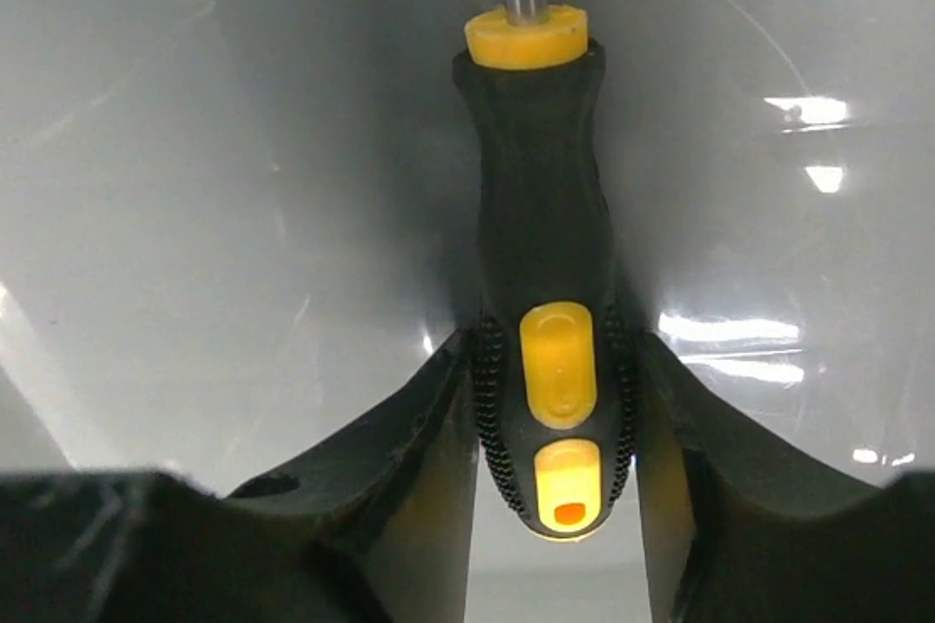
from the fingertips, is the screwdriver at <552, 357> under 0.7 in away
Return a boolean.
False
